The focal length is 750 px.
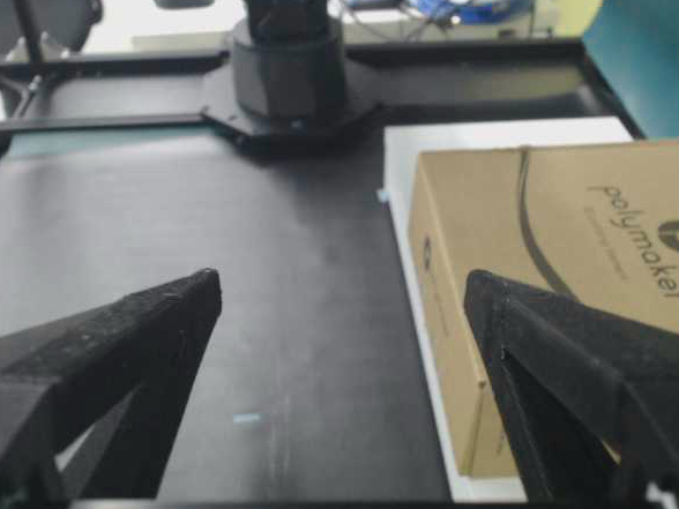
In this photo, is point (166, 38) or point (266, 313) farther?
point (166, 38)

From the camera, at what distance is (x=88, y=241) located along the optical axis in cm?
67.2

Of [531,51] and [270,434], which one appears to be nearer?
[270,434]

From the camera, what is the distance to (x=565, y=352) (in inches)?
3.98

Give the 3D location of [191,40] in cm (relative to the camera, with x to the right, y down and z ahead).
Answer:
(-22.8, -32.8, 115.2)

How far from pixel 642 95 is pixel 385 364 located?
463mm

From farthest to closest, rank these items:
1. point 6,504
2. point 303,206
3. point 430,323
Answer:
1. point 303,206
2. point 430,323
3. point 6,504

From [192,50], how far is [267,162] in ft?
0.904

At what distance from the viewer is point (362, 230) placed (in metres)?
0.682

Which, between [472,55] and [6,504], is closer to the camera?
[6,504]

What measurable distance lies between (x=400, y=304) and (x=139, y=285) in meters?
0.217

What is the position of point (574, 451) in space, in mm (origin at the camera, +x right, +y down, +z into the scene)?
(37, 31, 119)

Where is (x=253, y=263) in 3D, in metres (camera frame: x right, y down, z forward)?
(-0.074, 0.008, 0.646)

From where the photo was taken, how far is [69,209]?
71.3cm

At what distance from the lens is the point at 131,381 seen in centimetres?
11.1

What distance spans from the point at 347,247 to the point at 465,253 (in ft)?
0.764

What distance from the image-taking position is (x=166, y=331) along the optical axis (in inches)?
4.91

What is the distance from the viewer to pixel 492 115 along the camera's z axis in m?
0.851

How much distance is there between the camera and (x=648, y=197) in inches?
18.93

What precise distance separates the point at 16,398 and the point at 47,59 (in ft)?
3.093

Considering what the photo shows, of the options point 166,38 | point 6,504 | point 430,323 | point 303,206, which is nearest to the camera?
point 6,504

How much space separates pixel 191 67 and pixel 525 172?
571mm

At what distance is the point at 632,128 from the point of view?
2.678ft
